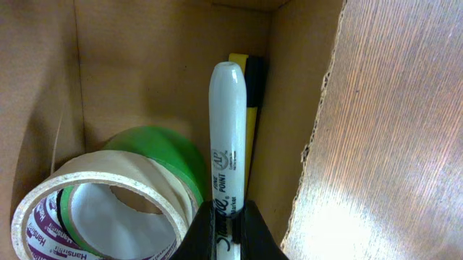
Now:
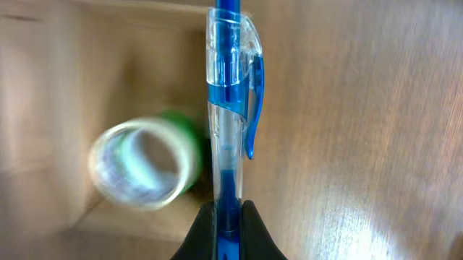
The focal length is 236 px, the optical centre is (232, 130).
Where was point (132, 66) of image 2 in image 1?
[82, 58]
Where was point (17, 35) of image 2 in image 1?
out of view
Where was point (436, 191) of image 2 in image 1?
out of view
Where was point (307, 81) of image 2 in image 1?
[355, 82]
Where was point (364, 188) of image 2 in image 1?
[407, 215]
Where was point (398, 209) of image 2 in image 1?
[442, 235]
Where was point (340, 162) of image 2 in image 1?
[383, 186]
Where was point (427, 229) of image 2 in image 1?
out of view
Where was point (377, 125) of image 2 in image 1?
[435, 139]
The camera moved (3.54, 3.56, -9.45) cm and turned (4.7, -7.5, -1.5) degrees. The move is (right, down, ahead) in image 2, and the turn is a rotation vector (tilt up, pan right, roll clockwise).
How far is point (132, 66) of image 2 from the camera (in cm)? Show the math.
In image 1: (82, 58)
Lens distortion: small
With the camera's turn undone = (82, 58) rotated by (-4.7, 7.5, 1.5) degrees = (126, 80)
Parallax in y = 80 - 66 = 14 px
Pixels from centre = 80 - 130 = -50 px
Depth = (focal length * move down - pixels from centre * move ahead) / parallax = (236 * 3.56 - (-50) * (-9.45)) / 14 = (840.16 - 472.5) / 14 = 367.66 / 14 = 26.3 cm
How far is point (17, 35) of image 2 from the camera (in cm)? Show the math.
In image 1: out of view, so can't triangulate
Estimated depth ≈ 27.0 cm
